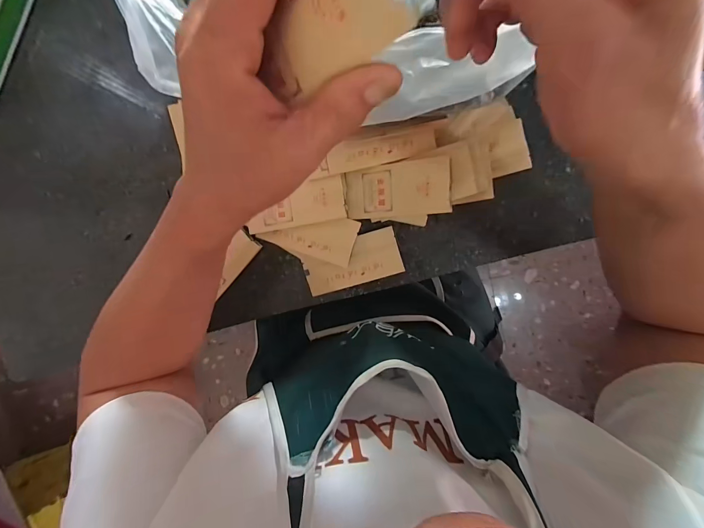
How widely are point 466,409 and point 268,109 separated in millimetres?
242

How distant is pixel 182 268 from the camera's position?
0.676 feet

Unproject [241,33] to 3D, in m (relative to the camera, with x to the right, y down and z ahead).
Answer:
(-0.041, -0.086, 0.124)

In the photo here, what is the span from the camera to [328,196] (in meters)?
0.351

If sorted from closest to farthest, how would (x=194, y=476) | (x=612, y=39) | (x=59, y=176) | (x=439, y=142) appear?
(x=612, y=39) → (x=194, y=476) → (x=439, y=142) → (x=59, y=176)

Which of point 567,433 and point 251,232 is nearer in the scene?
point 567,433

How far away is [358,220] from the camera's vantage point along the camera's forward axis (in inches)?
14.33

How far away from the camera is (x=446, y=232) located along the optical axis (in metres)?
0.368

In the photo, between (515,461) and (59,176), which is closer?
(515,461)

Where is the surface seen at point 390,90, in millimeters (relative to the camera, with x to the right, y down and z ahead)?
(16, -72, 137)

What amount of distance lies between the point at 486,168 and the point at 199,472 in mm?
338

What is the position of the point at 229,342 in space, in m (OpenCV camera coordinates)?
(-0.462, 0.296, 1.257)

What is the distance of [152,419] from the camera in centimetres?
25.6

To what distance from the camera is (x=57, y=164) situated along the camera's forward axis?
0.385 metres

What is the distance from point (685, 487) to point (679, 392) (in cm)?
6.1

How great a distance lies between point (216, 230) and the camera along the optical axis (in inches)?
7.47

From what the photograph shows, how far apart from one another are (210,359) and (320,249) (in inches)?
40.53

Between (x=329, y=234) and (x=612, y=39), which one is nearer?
(x=612, y=39)

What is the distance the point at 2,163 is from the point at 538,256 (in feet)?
4.090

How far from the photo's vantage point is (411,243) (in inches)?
14.68

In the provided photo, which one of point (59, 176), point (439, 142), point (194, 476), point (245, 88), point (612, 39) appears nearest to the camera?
point (612, 39)

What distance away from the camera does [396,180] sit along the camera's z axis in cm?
33.2

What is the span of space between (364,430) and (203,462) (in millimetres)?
111
